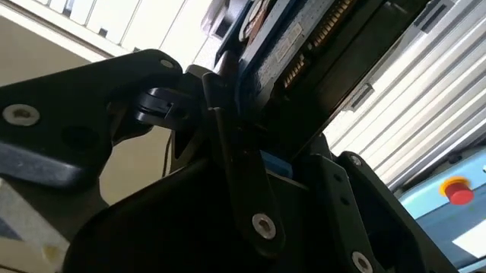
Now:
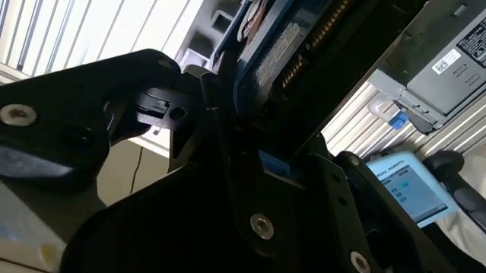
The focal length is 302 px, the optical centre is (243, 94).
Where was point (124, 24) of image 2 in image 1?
out of view
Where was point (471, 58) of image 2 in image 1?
out of view
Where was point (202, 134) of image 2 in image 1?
on the gripper
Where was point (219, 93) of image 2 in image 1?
on the gripper
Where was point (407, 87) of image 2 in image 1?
out of view
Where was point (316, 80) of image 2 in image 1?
moved
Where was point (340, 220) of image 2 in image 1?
on the gripper
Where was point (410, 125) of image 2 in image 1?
out of view
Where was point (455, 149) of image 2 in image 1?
out of view
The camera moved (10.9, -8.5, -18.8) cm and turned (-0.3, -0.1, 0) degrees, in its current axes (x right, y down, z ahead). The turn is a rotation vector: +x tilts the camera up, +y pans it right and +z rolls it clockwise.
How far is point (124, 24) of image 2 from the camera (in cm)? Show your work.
Same point in image 1: out of view, so can't triangulate
Depth ≈ 44.4 cm
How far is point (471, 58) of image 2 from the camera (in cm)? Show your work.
Same point in image 1: out of view, so can't triangulate
Depth ≈ 29.3 cm
